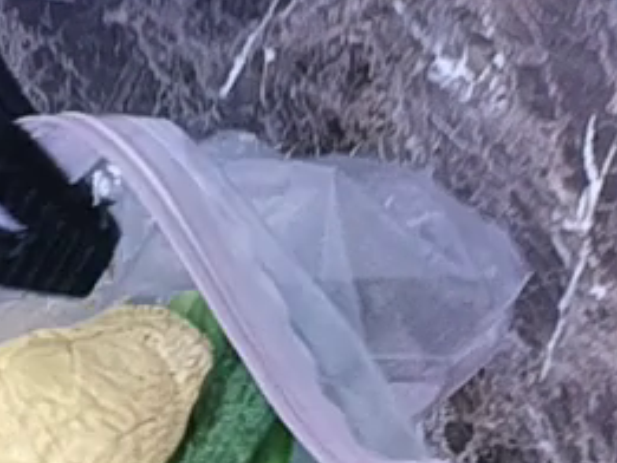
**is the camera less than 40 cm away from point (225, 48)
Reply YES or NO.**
NO.

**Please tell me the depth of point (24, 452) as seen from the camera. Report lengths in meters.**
About 0.209 m from the camera.

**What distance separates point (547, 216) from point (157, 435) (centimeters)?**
The distance is about 30.1 cm.

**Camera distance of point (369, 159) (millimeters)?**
That's 459 mm.

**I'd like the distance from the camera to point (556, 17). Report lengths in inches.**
The camera is 20.3 in from point (556, 17).

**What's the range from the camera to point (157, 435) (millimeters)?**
Roughly 224 mm from the viewpoint.

